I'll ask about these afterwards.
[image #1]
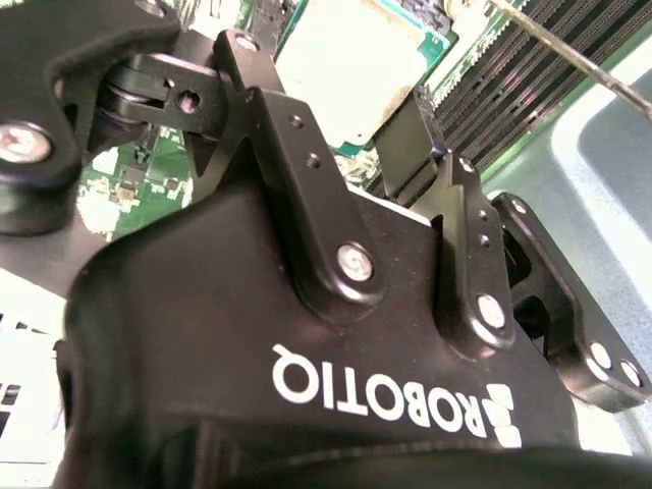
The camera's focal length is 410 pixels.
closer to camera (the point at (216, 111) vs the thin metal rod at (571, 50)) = thin metal rod at (571, 50)
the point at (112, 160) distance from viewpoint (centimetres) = 15.9
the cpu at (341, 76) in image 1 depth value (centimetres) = 13.5
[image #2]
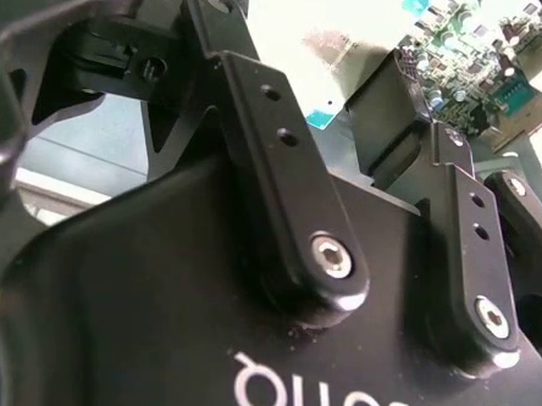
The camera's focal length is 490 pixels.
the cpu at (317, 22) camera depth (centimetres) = 14.7
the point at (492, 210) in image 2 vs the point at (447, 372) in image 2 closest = point at (447, 372) in image 2
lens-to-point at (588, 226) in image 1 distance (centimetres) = 13.9
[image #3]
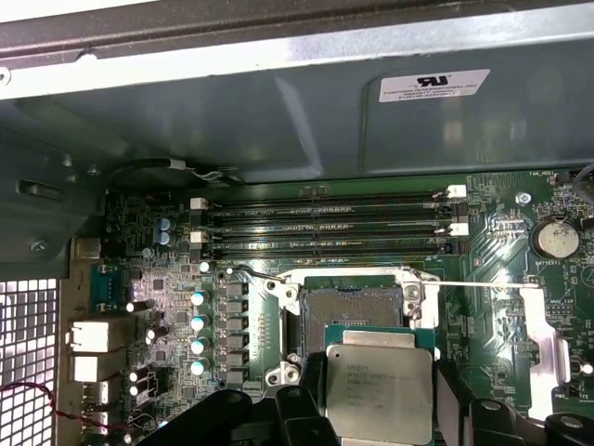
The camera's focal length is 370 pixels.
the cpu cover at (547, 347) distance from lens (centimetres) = 15.8
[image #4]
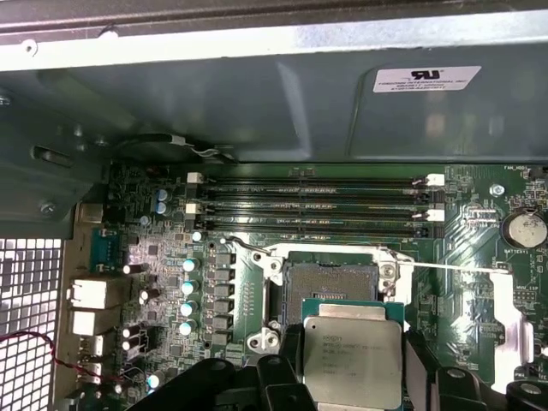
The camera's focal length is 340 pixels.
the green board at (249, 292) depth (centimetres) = 22.8
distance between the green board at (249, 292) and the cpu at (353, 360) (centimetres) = 9.5
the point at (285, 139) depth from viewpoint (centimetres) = 18.7
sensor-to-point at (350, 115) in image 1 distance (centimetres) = 15.2
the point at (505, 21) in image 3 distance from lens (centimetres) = 7.3
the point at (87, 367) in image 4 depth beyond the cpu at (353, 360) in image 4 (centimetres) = 8.1
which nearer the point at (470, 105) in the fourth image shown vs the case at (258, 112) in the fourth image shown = point at (470, 105) in the fourth image shown
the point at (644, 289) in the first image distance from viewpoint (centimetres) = 11.9
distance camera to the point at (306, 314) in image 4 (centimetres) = 16.0
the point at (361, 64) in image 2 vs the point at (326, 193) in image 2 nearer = point at (326, 193) in image 2
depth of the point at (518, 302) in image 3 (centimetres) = 20.7
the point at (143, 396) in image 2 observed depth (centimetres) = 5.5
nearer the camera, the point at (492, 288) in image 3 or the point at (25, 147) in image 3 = point at (25, 147) in image 3
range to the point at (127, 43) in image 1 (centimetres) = 8.7
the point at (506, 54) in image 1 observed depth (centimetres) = 13.7
